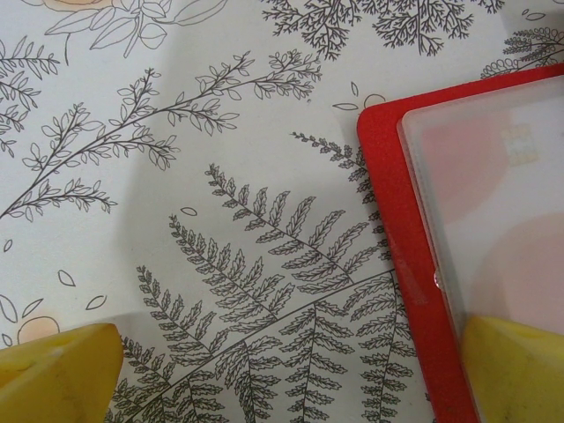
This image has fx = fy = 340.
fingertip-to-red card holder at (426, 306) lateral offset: 3.8 centimeters to the right.
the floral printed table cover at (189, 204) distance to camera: 10.7 centimeters.
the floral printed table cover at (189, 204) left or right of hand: Left.
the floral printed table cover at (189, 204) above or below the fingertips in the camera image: Above.
